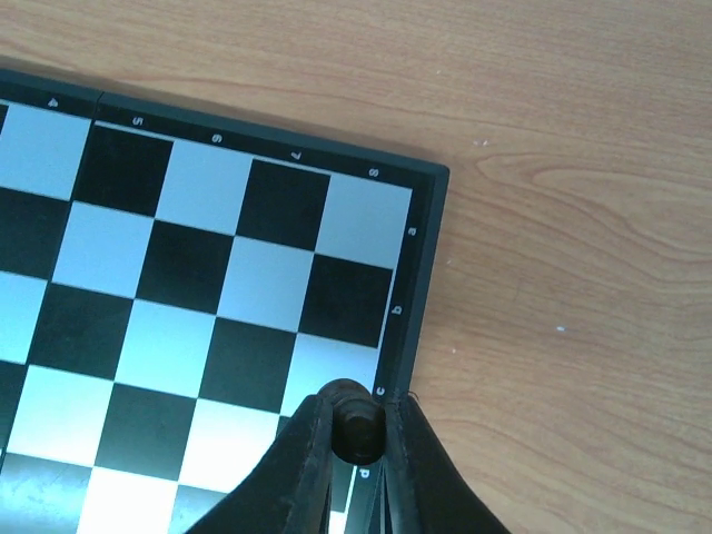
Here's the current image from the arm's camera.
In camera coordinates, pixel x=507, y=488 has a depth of 0.19 m.
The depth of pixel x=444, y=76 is 0.20 m.
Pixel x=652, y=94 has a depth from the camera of 0.20 m.
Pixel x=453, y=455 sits 0.19 m from the camera.
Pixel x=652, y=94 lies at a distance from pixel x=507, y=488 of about 0.19 m.
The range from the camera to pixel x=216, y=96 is 0.19 m.
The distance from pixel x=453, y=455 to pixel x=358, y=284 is 0.09 m.
